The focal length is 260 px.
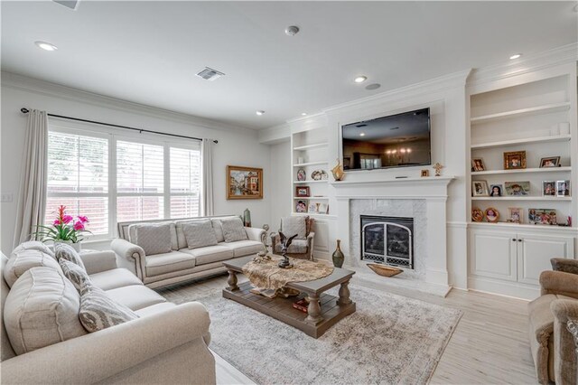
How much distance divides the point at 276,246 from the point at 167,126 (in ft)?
9.53

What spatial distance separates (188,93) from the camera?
12.9 ft

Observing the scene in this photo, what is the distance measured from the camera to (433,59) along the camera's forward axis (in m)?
3.03

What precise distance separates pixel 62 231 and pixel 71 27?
2.18 metres

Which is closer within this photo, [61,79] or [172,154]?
[61,79]

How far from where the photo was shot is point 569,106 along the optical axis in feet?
9.55

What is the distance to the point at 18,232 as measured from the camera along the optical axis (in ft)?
10.8

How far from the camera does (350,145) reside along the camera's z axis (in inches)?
174

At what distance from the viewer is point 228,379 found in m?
1.85

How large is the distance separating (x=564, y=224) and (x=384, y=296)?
7.20 feet

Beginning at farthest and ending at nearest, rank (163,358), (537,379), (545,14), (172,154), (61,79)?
(172,154) > (61,79) > (545,14) > (537,379) > (163,358)

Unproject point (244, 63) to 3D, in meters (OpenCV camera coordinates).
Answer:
(-0.52, -1.49, 3.05)

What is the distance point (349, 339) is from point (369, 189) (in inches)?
97.7

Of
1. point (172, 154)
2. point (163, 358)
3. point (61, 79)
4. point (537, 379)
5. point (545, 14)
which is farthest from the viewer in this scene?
point (172, 154)

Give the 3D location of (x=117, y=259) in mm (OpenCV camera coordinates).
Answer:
(-2258, 888, 3479)

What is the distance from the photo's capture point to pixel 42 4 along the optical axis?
208cm

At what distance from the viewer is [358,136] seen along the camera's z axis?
170 inches

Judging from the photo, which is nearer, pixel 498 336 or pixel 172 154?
pixel 498 336

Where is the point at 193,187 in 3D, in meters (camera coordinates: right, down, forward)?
(-1.86, -0.10, 5.15)

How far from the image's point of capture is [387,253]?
13.5 ft

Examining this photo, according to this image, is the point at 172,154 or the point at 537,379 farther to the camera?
the point at 172,154

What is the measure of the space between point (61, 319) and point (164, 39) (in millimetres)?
2506

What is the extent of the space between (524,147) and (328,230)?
3054 millimetres
